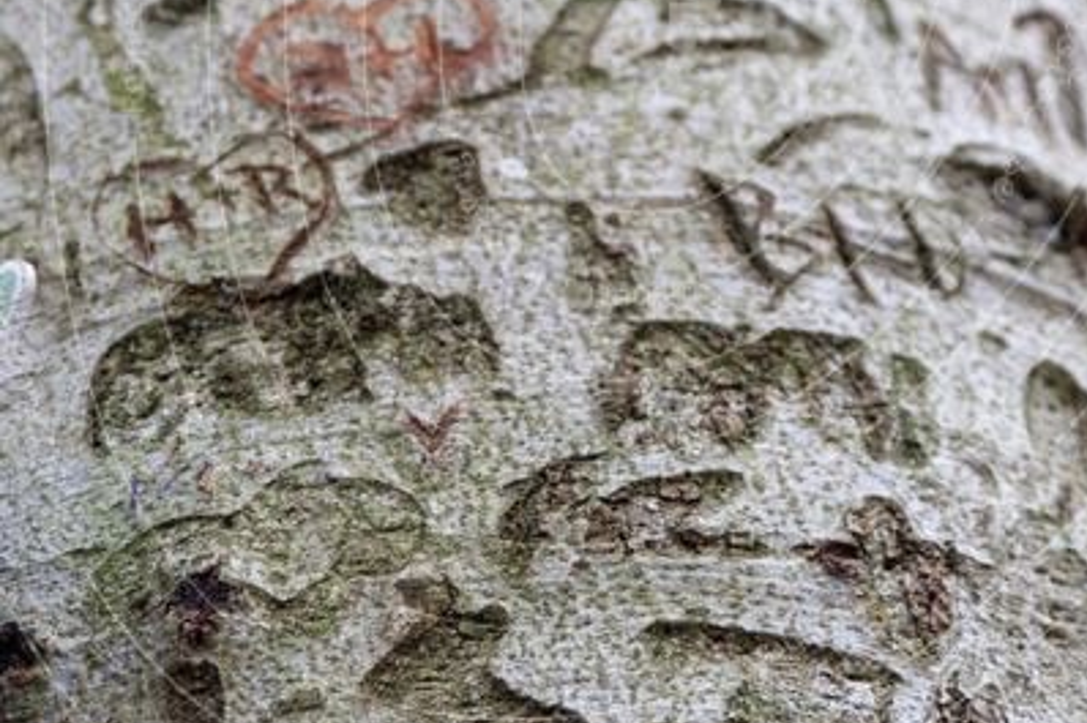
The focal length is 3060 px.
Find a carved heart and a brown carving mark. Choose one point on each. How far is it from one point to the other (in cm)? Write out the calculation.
Carved heart: pixel (367, 53), depth ≈ 74.5 cm
Brown carving mark: pixel (279, 350), depth ≈ 68.6 cm
Offset across the image ≈ 6.9 cm
Depth offset = 74.5 - 68.6 = 5.9 cm
Distance = √(offset across the image² + depth offset²) = √(6.9² + 5.9²) = 9.1 cm
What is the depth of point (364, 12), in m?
0.753
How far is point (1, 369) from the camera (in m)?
0.688
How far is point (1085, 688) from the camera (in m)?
0.668
